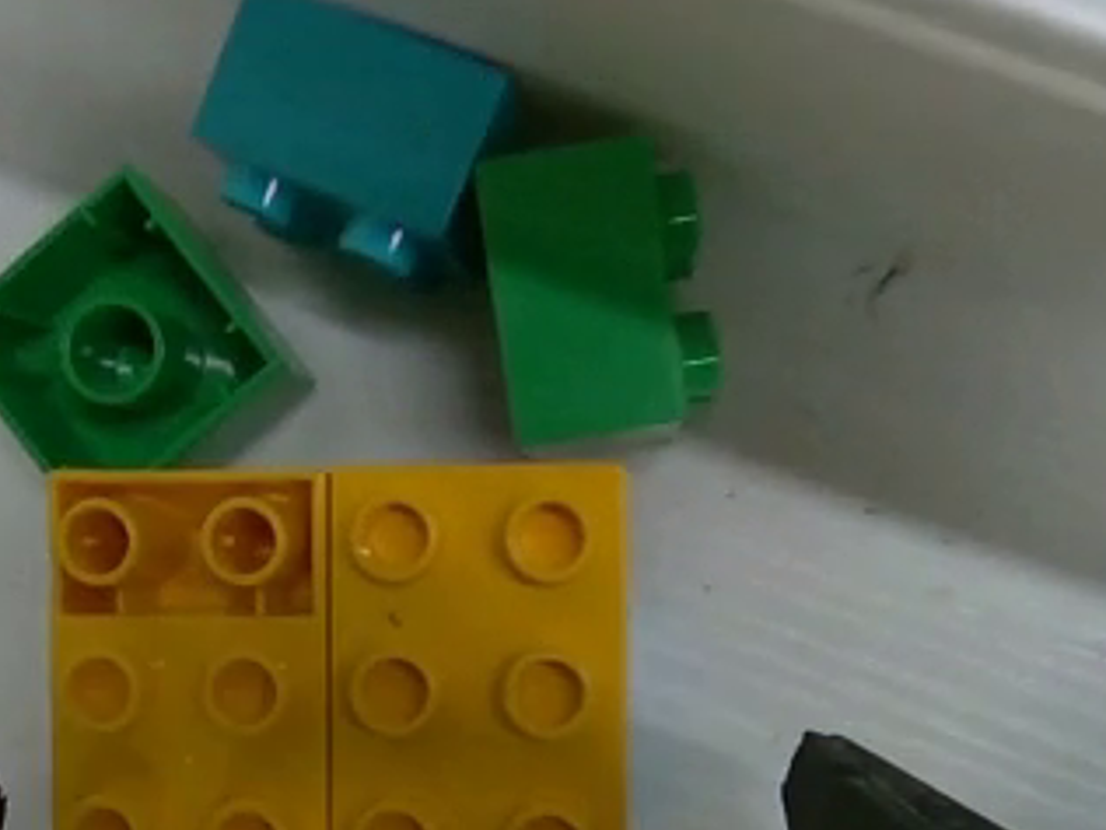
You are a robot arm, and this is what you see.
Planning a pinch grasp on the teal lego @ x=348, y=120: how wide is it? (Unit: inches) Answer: I'd put it at 1.2 in.
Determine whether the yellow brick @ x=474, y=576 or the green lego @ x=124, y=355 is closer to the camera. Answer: I'd say the yellow brick.
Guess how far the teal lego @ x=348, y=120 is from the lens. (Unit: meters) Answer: 0.152 m.
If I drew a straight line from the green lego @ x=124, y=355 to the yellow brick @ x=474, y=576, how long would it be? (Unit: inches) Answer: roughly 2.3 in
